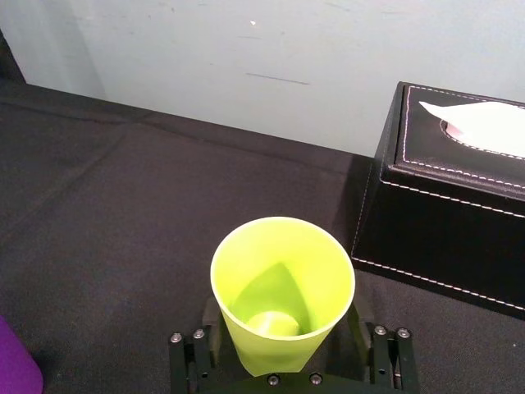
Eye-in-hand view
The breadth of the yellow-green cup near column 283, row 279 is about 6.4cm.
